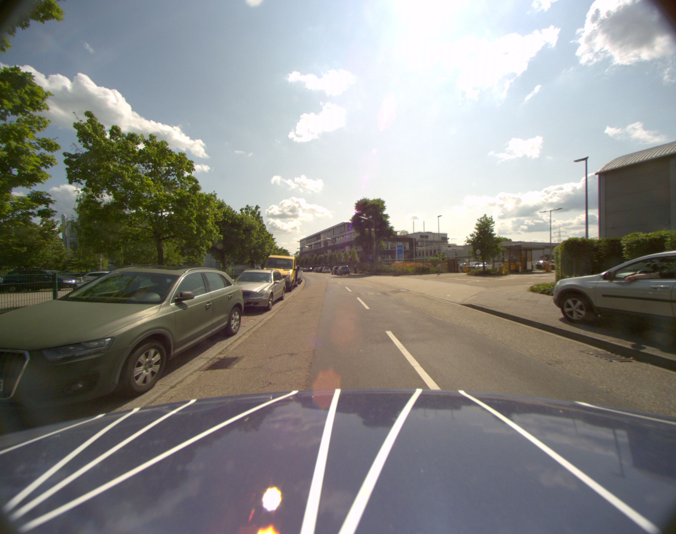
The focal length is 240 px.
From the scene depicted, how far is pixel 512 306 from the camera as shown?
325 inches

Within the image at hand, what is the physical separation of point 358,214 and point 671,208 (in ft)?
106

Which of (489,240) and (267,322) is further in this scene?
(489,240)

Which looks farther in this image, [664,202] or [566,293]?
[664,202]

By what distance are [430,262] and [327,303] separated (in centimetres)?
3061

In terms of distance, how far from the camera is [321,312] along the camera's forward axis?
883 cm

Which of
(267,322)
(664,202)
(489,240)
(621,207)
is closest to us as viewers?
(267,322)

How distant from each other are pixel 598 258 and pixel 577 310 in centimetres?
812

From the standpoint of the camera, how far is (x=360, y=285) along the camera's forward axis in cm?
1980

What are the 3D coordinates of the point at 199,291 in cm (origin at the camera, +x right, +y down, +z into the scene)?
(-262, 47, 456)

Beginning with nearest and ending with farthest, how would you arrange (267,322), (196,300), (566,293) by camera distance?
(196,300) < (566,293) < (267,322)

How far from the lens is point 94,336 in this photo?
273 centimetres

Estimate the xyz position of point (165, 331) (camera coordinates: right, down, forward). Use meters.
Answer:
(-2.43, 0.91, 3.38)

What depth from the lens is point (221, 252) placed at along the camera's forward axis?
2153cm

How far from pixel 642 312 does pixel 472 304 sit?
5025mm

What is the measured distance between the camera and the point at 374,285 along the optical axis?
64.5 ft

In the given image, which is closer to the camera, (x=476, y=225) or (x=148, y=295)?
(x=148, y=295)

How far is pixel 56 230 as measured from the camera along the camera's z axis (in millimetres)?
21431

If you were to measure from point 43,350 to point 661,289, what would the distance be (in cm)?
846

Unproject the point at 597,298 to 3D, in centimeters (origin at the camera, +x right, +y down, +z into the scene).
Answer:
(527, 63, 487)

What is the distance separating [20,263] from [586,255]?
37974 millimetres

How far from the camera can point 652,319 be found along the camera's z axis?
405 cm

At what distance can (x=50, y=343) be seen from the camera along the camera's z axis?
2.51 metres
